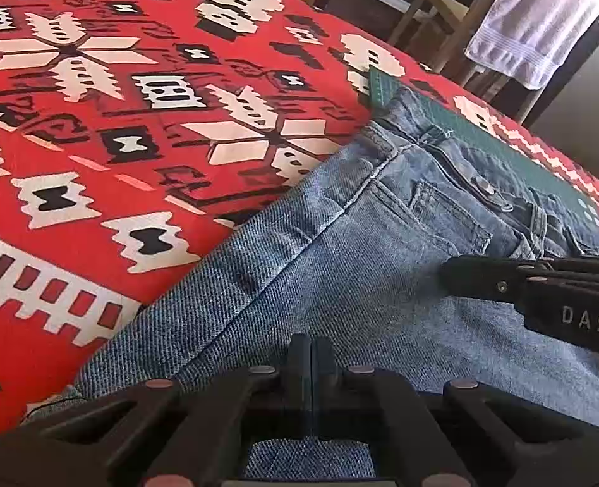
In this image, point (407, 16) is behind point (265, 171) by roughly 107.1 cm.
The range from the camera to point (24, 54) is 21.0 cm.
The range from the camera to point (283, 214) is 20.6 cm.
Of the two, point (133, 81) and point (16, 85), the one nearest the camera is point (16, 85).
